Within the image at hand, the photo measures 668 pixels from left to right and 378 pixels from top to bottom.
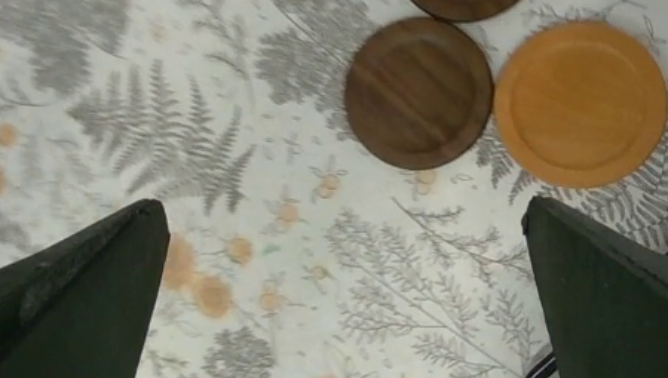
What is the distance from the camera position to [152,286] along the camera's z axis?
142mm

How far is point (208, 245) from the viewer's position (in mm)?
441

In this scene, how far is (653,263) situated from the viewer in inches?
4.01

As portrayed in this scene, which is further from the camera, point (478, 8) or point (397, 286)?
point (397, 286)

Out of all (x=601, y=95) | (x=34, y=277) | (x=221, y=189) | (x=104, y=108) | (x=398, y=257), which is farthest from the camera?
(x=104, y=108)

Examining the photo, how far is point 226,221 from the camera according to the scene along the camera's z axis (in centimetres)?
43.4

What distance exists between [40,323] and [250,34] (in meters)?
0.346

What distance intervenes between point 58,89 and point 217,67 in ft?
0.451

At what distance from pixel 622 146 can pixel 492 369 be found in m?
0.147

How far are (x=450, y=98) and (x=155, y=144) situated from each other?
21.0 cm

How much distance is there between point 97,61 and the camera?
18.24 inches

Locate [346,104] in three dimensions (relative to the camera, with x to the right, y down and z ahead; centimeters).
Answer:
(0.8, -5.2, 39.1)

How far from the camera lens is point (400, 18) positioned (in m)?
0.380

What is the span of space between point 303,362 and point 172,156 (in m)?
0.163

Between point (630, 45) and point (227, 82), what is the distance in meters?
0.246

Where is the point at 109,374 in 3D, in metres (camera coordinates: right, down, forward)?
(-0.040, 0.033, 0.119)

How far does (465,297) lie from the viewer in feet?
1.248

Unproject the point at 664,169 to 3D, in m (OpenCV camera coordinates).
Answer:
(0.175, -0.010, 0.335)

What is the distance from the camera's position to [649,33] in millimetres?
331

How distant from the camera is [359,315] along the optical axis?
40.5cm

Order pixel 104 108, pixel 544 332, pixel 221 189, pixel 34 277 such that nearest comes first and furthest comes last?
pixel 34 277 → pixel 544 332 → pixel 221 189 → pixel 104 108

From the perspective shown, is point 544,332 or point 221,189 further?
point 221,189

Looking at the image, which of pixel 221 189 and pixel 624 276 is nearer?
pixel 624 276
